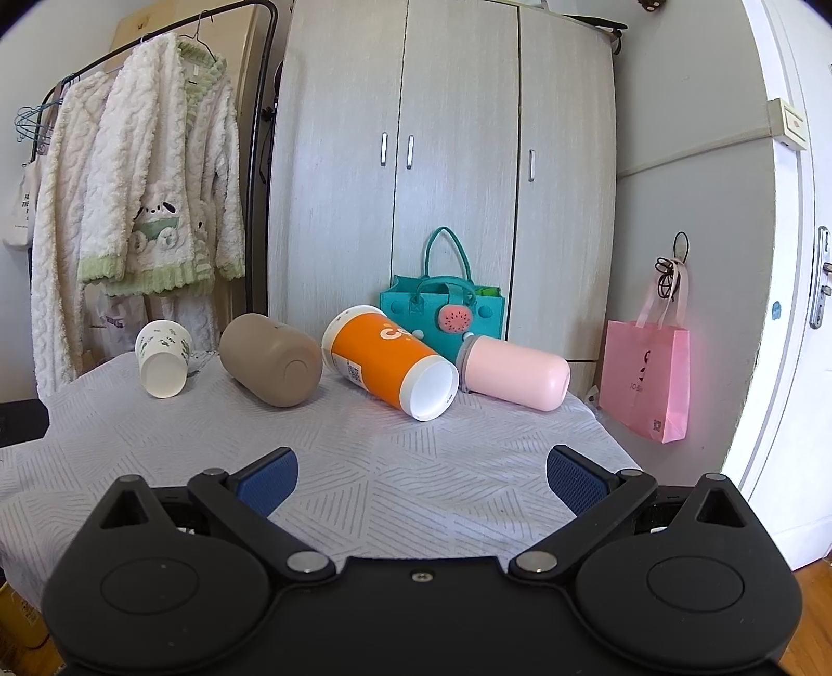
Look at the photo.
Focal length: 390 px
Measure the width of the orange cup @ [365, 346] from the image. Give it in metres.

0.067 m

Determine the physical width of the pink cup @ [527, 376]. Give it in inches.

2.3 in

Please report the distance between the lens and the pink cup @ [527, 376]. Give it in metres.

0.377 m

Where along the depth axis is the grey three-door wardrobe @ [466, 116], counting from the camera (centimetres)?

94.9 cm

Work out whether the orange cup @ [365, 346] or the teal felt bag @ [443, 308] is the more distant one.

the teal felt bag

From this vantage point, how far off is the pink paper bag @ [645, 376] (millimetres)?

850 mm

